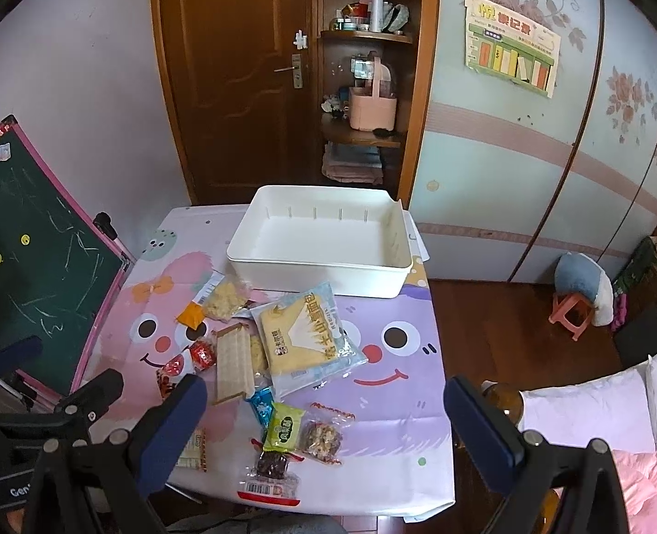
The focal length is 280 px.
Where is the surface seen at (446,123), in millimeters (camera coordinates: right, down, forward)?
(415, -519, 851)

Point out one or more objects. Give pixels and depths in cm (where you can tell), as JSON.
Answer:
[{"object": "dark date packet", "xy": [272, 468], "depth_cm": 29.2}, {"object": "large pale blue bread bag", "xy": [304, 341], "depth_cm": 37.3}, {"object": "white bin", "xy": [320, 239], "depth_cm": 62.0}, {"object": "green chalkboard easel", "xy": [43, 272]}, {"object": "pink stool", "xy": [570, 315]}, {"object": "green packet", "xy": [283, 427], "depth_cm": 31.8}]

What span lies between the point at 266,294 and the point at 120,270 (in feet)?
1.967

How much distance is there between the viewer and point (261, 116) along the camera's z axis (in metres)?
1.378

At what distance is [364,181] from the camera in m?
1.295

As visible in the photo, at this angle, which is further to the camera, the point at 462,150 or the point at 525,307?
the point at 525,307

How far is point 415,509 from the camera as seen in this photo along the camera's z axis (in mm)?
260

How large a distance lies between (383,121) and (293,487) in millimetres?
1164

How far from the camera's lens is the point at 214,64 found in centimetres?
114.4

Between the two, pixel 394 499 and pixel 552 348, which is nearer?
pixel 394 499

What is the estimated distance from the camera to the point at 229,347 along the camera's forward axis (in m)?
0.391

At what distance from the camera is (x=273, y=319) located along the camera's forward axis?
0.399m

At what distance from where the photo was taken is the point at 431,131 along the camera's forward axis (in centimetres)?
88.0

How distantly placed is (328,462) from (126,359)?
0.399 meters

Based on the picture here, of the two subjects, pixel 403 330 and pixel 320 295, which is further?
pixel 403 330

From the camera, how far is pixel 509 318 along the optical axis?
1296 mm

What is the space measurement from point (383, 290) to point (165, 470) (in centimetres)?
45.3

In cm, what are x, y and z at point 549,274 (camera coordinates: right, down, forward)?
(138.2, 0.6, 136.9)
